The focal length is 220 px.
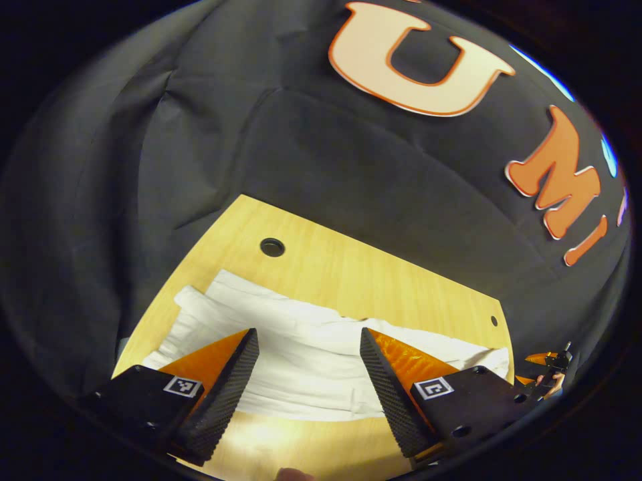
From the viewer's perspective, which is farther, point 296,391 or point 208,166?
point 208,166

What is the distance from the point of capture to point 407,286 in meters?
0.538

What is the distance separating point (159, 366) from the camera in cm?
17.5

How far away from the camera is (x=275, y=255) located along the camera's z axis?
1.467 ft

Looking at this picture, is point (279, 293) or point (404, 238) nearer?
point (279, 293)

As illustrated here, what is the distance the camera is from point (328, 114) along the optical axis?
13.70 inches

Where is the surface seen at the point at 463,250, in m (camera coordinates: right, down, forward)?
(0.418, 0.033, 0.522)

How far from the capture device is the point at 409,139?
34.0 cm

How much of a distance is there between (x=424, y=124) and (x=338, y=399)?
1.800 feet

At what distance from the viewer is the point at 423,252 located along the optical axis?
0.573m

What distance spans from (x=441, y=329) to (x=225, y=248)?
0.583 meters

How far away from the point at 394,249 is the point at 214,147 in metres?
0.553

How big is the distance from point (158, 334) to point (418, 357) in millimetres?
341

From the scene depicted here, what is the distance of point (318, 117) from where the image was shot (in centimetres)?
35.7

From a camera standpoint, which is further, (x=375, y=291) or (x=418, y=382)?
(x=375, y=291)

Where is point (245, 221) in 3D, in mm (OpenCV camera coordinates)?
(-185, -53, 493)

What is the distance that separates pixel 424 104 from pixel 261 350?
53.1 cm

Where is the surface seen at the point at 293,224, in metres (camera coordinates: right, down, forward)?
(-0.073, -0.047, 0.551)

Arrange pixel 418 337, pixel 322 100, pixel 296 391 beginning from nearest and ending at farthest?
pixel 296 391 < pixel 322 100 < pixel 418 337

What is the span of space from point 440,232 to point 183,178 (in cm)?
64.0

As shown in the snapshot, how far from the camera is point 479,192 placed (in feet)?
1.181

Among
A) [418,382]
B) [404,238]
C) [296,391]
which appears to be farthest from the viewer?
[404,238]

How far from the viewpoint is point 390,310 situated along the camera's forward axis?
448 mm
